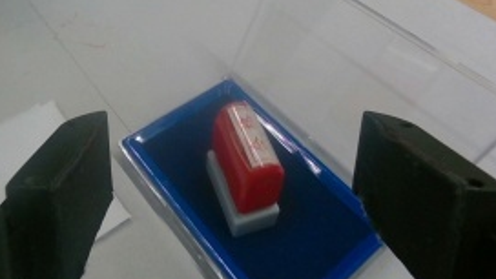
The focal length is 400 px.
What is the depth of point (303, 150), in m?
0.226
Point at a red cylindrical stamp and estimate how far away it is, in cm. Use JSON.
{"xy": [254, 172], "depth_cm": 16.1}
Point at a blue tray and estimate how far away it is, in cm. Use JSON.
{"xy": [285, 265], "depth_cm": 18.9}
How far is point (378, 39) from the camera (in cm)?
19.0
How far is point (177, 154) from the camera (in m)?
0.226
